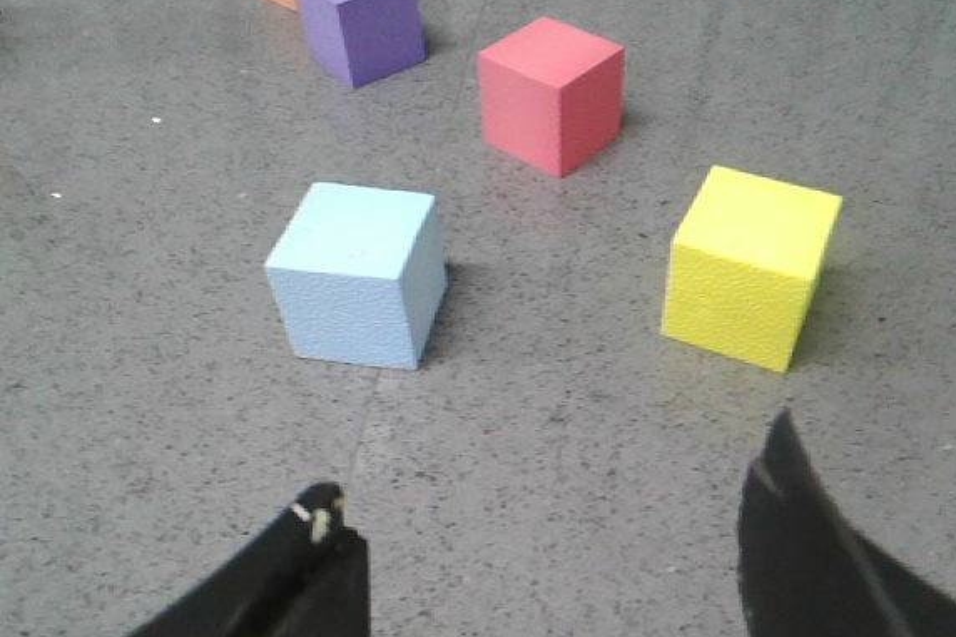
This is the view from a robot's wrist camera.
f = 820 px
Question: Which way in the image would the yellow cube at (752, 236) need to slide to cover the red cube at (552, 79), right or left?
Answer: Left

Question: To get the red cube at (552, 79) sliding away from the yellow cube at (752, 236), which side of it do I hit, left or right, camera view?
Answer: Right

